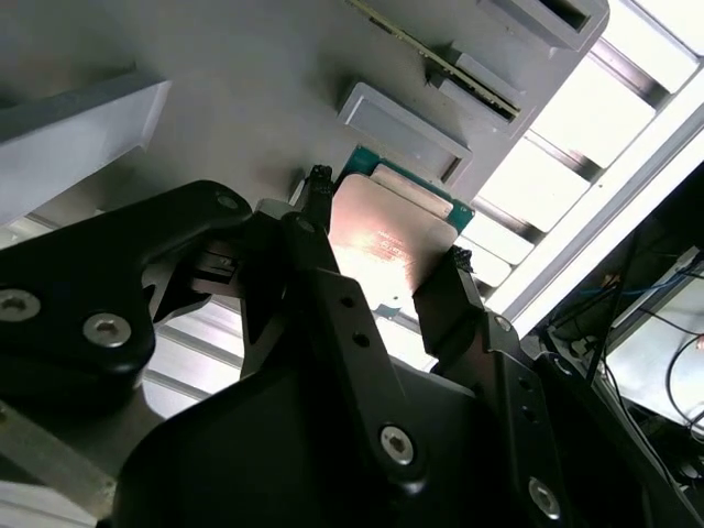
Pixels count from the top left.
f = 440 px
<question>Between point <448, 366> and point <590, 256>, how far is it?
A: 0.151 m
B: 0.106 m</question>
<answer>A</answer>
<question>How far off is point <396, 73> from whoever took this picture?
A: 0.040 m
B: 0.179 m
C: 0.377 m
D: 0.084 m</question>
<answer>B</answer>
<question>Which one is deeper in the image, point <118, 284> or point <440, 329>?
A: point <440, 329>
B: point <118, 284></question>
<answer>A</answer>
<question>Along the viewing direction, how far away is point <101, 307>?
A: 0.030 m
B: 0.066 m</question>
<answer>B</answer>
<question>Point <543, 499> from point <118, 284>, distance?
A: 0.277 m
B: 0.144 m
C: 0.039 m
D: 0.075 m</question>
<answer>D</answer>
